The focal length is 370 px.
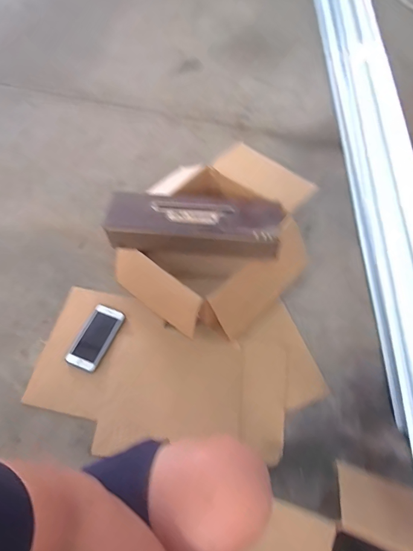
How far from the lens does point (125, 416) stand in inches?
30.73

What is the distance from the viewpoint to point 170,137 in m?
1.267

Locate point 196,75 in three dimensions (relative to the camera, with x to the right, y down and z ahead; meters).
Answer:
(-0.038, -0.764, 1.397)

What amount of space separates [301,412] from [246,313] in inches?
9.72

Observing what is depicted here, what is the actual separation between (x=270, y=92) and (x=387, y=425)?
113.9 centimetres

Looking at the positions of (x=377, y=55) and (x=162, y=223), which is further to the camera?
(x=377, y=55)

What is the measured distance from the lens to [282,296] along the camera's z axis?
0.915 m

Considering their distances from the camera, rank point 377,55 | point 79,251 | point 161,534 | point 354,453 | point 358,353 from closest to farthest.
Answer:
1. point 161,534
2. point 354,453
3. point 358,353
4. point 79,251
5. point 377,55

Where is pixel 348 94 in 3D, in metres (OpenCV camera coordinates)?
(0.452, -0.574, 1.162)

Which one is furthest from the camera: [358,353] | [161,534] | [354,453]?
[358,353]

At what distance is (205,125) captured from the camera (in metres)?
1.291

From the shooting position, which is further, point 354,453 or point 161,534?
point 354,453

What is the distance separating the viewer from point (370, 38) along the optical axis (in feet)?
3.894

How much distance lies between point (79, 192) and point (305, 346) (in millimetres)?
786

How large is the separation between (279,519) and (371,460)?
0.259 meters

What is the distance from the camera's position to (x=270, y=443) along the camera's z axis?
0.730 m

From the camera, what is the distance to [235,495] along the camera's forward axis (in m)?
0.343

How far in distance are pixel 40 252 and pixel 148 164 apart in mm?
460

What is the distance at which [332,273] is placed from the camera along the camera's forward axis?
968 millimetres

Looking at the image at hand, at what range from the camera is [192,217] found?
31.13 inches

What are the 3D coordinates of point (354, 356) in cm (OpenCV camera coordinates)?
(33.6, 18.4, 83.3)

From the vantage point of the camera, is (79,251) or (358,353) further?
(79,251)

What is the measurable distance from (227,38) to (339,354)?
4.718ft
